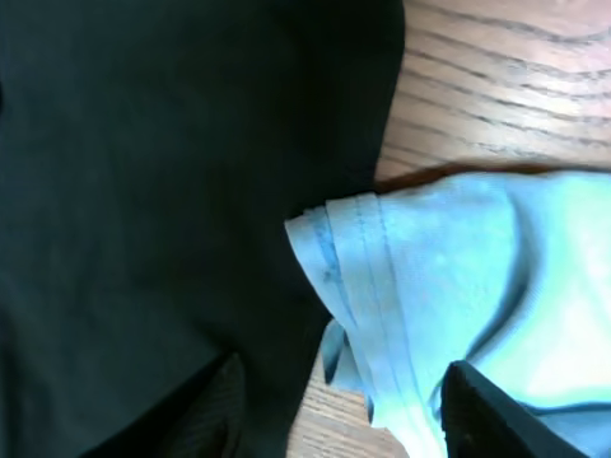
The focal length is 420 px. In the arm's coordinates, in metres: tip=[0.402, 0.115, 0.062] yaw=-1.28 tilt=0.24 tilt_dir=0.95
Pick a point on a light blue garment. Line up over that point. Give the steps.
Light blue garment: pixel (560, 277)
Where the gripper would land: (363, 291)
Offset right in the picture: about 0.065 m
Offset up in the picture: about 0.007 m
Picture right, in the arm's axes = (cos(yaw), sin(yaw)) = (cos(-1.28), sin(-1.28)) = (0.287, -0.958)
Picture up, in the arm's axes = (-sin(yaw), cos(yaw)) = (0.958, 0.287)
Move = offset right * picture right + offset up * picture up = 0.065 * (0.287, -0.958) + 0.007 * (0.958, 0.287) = (0.025, -0.060) m
New position = tip + move = (0.402, 0.115) + (0.025, -0.060) = (0.427, 0.055) m
Length of the move = sqrt(0.025^2 + (-0.060)^2) = 0.065 m
Lined up before moving (within 0.02 m)? 0.065 >= 0.02, so no
